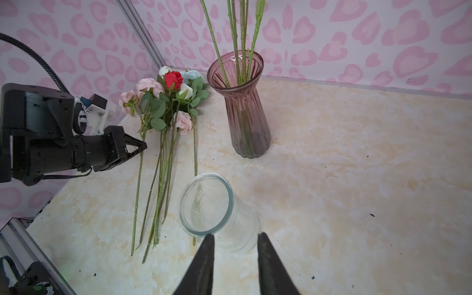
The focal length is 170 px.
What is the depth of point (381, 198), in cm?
31.6
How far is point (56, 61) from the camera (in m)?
0.514
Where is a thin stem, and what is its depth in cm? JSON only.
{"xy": [222, 65], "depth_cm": 29.3}
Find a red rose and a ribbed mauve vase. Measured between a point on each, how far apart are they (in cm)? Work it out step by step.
Red rose: at (172, 77), depth ≈ 50.4 cm
Ribbed mauve vase: at (249, 130), depth ≈ 34.3 cm
Gap in the image plane ≈ 27.8 cm
Depth gap = 50.4 − 34.3 = 16.1 cm
Distance = √(gap in the image plane² + depth gap²) = √(27.8² + 16.1²) = 32.1 cm
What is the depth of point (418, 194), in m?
0.307
